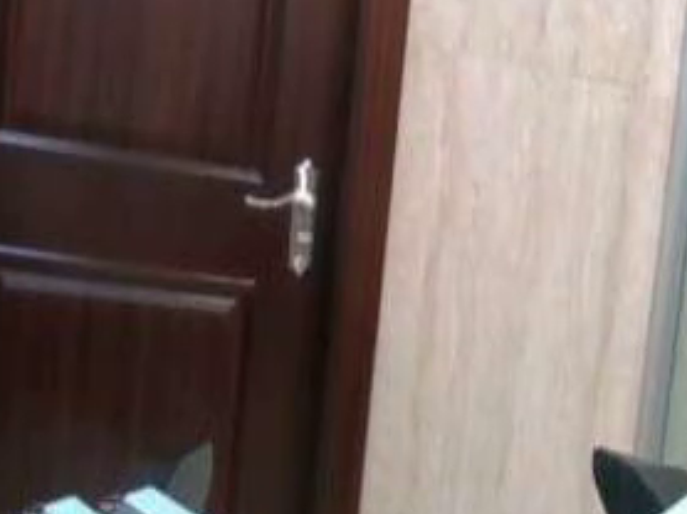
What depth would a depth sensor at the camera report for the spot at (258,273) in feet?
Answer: 4.4 ft
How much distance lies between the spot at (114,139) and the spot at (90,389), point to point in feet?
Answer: 1.0 ft
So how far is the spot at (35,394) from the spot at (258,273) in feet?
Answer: 1.2 ft
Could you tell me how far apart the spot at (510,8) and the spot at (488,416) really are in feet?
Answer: 1.7 ft
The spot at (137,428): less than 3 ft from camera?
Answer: nope
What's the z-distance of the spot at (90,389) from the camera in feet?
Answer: 4.3 ft
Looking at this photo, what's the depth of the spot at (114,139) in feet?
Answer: 4.3 ft
